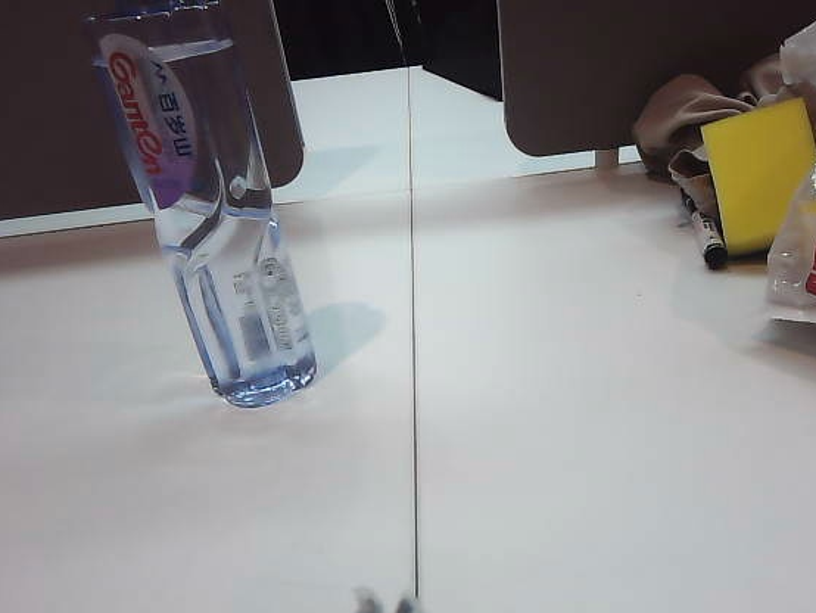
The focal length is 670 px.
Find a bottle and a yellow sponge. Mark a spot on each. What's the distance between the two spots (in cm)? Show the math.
Bottle: pixel (177, 96), depth ≈ 29.2 cm
Yellow sponge: pixel (760, 151), depth ≈ 46.2 cm
Difference in the image plane ≈ 33.2 cm
Depth difference = 46.2 - 29.2 = 17.0 cm
Straight-line distance = sqrt(difference in the image plane^2 + depth difference^2) = sqrt(33.2^2 + 17.0^2) = 37.3 cm
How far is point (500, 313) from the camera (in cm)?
44.7
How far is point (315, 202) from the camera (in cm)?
67.5
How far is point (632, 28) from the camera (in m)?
0.583
